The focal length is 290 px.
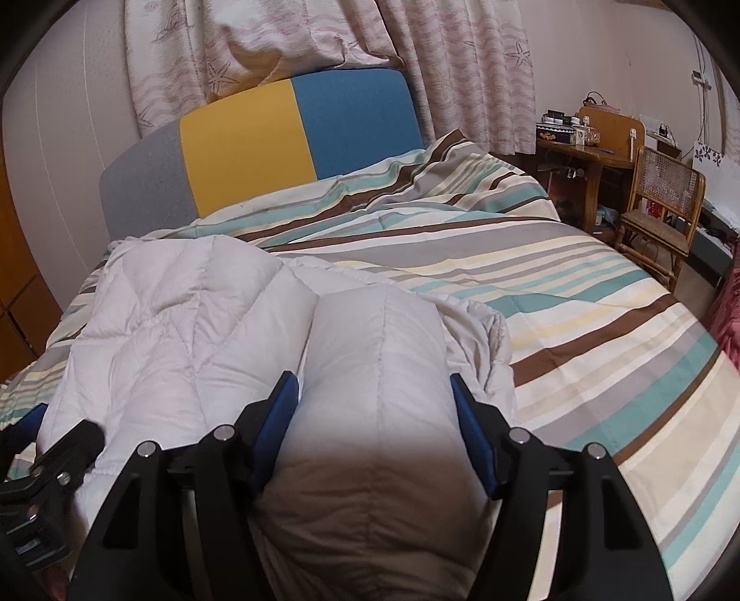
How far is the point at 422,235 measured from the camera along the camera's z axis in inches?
12.04

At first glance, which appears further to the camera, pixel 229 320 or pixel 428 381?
pixel 229 320

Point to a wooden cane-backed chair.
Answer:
(661,204)

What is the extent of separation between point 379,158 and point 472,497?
0.914 metres

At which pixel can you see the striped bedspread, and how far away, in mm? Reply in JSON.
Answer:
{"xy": [601, 324], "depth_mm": 173}

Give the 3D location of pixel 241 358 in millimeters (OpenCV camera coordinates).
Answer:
(-56, 21, 115)

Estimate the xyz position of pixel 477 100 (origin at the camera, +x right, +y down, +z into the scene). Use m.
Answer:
(0.422, -0.818, 0.827)

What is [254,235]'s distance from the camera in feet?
2.234

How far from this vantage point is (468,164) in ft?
2.049

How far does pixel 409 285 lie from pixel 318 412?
0.526 feet

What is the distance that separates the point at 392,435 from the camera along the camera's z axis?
75 millimetres

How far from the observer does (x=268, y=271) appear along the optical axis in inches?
5.96

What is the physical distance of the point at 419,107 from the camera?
80.2 cm

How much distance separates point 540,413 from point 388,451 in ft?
0.388

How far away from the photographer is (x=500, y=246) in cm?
27.9

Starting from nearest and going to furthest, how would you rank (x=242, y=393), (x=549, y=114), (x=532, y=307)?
(x=242, y=393)
(x=532, y=307)
(x=549, y=114)

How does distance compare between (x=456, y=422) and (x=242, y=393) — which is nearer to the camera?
(x=456, y=422)

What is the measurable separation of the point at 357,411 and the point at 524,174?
2.268 feet

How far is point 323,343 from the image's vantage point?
0.395 feet
